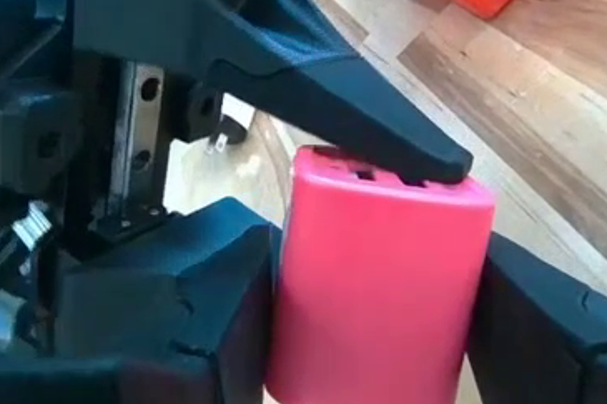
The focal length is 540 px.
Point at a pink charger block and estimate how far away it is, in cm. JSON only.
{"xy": [384, 236], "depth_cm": 8.4}
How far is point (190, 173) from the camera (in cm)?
41.6
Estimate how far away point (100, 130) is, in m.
0.13
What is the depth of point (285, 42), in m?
0.12
